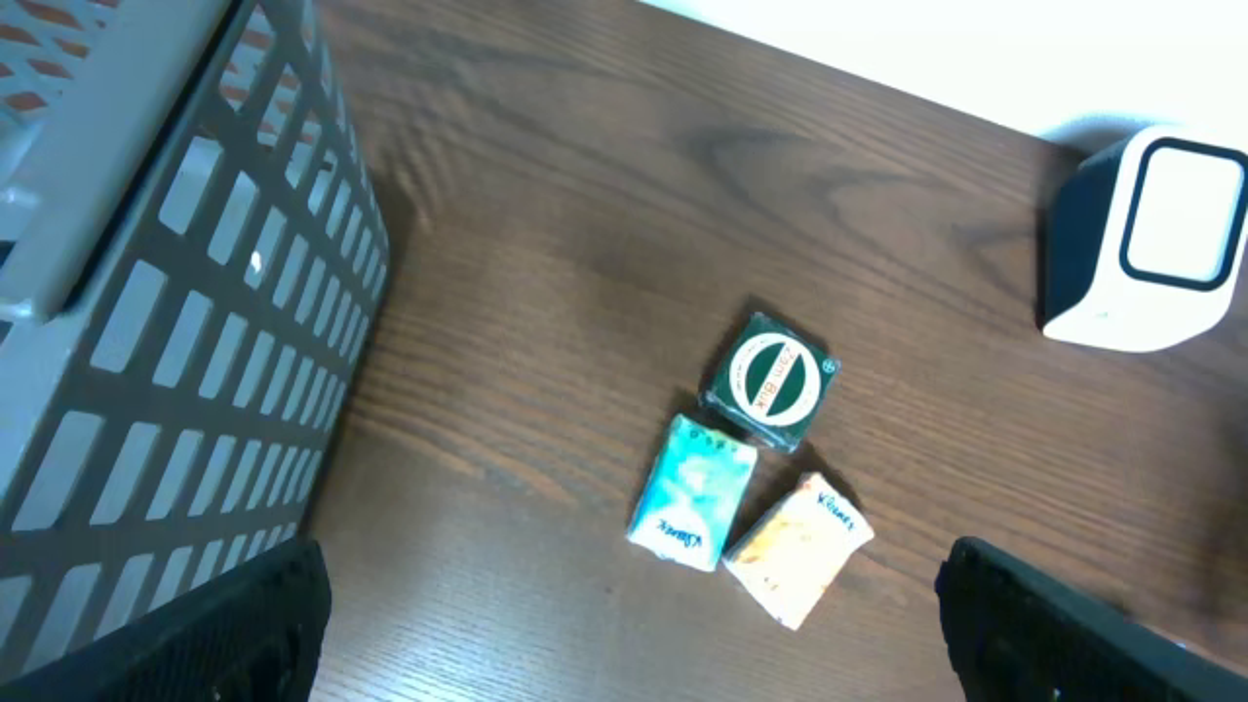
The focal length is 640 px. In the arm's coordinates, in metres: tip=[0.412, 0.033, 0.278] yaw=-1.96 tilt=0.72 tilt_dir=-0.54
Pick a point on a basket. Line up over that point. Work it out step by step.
Basket: pixel (197, 242)
Where the gripper would land: (564, 533)
Error right in the picture ≈ -0.105 m
Error up in the picture ≈ 0.078 m
Picture right, in the arm's axes = (cos(yaw), sin(yaw)) = (cos(-1.96), sin(-1.96)) = (-0.379, -0.925)
Picture up, in the arm's axes = (-sin(yaw), cos(yaw)) = (0.925, -0.379)
Move = error right × picture right + error up × picture up = -0.105 × (-0.379, -0.925) + 0.078 × (0.925, -0.379) = (0.112, 0.068) m
Target = tip + move = (0.412, 0.033) + (0.112, 0.068) = (0.524, 0.101) m
Distance to move = √(0.112² + 0.068²) = 0.131 m
Lined up to begin with (within 0.02 m)? 0.131 ≥ 0.02, so no
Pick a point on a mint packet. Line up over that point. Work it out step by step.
Mint packet: pixel (704, 465)
Where the gripper would land: (564, 533)
Error right in the picture ≈ 0.075 m
Error up in the picture ≈ 0.037 m
Picture right, in the arm's axes = (cos(yaw), sin(yaw)) = (cos(-1.96), sin(-1.96)) = (-0.379, -0.925)
Picture up, in the arm's axes = (-sin(yaw), cos(yaw)) = (0.925, -0.379)
Move = error right × picture right + error up × picture up = 0.075 × (-0.379, -0.925) + 0.037 × (0.925, -0.379) = (0.006, -0.083) m
Target = tip + move = (0.412, 0.033) + (0.006, -0.083) = (0.418, -0.050) m
Distance to move = √(0.006² + (-0.083)²) = 0.083 m
Lined up to begin with (within 0.02 m)? 0.083 ≥ 0.02, so no
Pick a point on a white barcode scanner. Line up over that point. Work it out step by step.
White barcode scanner: pixel (1145, 213)
Where the gripper would land: (564, 533)
Error right in the picture ≈ 0.333 m
Error up in the picture ≈ 0.183 m
Picture right, in the arm's axes = (cos(yaw), sin(yaw)) = (cos(-1.96), sin(-1.96)) = (-0.379, -0.925)
Picture up, in the arm's axes = (-sin(yaw), cos(yaw)) = (0.925, -0.379)
Move = error right × picture right + error up × picture up = 0.333 × (-0.379, -0.925) + 0.183 × (0.925, -0.379) = (0.043, -0.377) m
Target = tip + move = (0.412, 0.033) + (0.043, -0.377) = (0.455, -0.344) m
Distance to move = √(0.043² + (-0.377)²) = 0.379 m
Lined up to begin with (within 0.02 m)? 0.379 ≥ 0.02, so no
